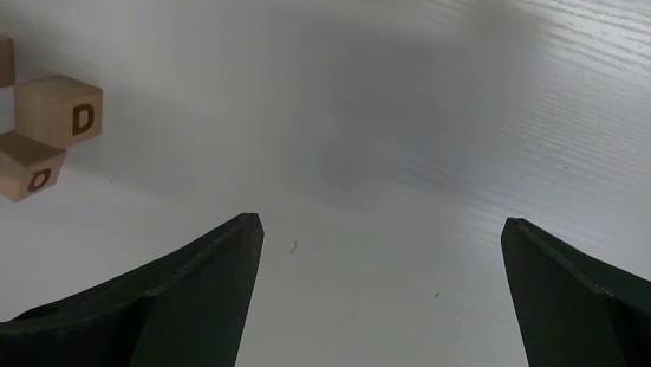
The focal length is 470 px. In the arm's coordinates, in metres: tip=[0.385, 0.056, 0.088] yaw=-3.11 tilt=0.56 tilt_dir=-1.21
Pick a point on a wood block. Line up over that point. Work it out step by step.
Wood block: at (30, 162)
Spot straight below the gripper: (418, 142)
Gap right in the picture ≈ -0.227 m
Gap up in the picture ≈ -0.020 m
Picture right, in the arm's axes = (cos(yaw), sin(yaw)) = (cos(-3.11), sin(-3.11)) = (-1.000, -0.032)
Picture up, in the arm's axes = (-sin(yaw), cos(yaw)) = (0.032, -1.000)
Move = gap right × picture right + gap up × picture up = -0.227 × (-1.000, -0.032) + (-0.020) × (0.032, -1.000) = (0.226, 0.027) m
New position = tip + move = (0.385, 0.056) + (0.226, 0.027) = (0.611, 0.083) m
Length of the move = √(0.226² + 0.027²) = 0.228 m
Lined up before the move (within 0.02 m)? 0.228 ≥ 0.02, so no
